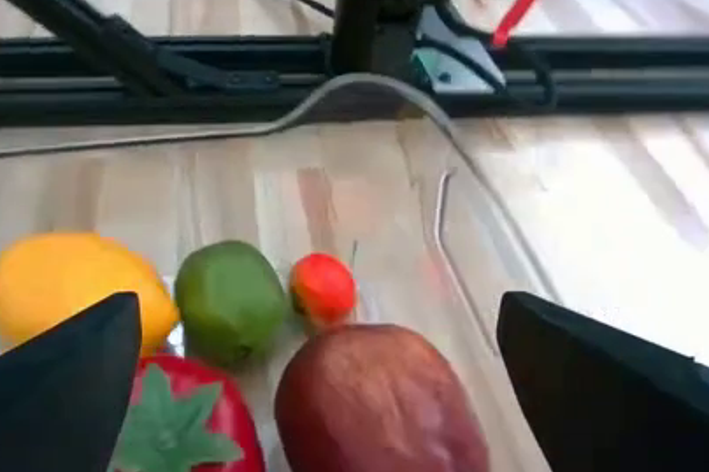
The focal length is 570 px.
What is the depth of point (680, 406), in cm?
6.8
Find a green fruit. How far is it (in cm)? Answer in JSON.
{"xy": [230, 300], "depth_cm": 22.6}
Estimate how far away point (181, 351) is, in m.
0.236
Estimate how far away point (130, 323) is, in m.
0.098
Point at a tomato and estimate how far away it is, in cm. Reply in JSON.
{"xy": [181, 448], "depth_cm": 16.2}
